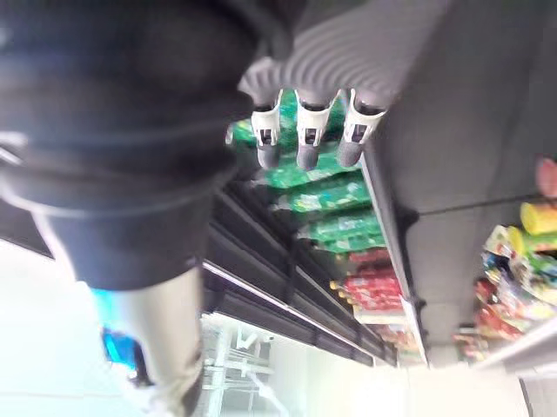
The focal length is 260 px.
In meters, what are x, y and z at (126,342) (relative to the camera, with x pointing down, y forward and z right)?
(0.033, 0.070, -0.038)

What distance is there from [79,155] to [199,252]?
3.6 centimetres

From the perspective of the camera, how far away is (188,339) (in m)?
0.079

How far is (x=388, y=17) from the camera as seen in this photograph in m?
0.063

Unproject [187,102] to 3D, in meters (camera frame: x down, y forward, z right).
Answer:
(-0.021, 0.049, -0.015)

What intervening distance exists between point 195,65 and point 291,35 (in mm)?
28

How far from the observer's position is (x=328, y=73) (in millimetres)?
81

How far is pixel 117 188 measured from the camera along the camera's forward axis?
4.9 cm

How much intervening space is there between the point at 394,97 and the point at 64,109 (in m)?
0.102

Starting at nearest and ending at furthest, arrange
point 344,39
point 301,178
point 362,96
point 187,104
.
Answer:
1. point 187,104
2. point 344,39
3. point 362,96
4. point 301,178

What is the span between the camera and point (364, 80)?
8.5 cm

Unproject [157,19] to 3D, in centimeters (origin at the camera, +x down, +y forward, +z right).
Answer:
(-3.0, 4.0, -1.7)

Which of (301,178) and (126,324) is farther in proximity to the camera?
(301,178)

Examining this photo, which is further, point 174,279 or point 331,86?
point 331,86

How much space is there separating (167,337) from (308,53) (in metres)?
0.088

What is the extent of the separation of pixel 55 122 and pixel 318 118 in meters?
0.124

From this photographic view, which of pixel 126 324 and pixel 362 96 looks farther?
pixel 362 96

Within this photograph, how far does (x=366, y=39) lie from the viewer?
0.069m

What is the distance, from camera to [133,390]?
7.7 centimetres

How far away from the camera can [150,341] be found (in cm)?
7.1

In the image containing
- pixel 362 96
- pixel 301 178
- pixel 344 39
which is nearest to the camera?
pixel 344 39

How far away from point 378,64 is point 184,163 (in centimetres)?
6.4

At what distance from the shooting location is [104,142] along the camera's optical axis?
4.5cm
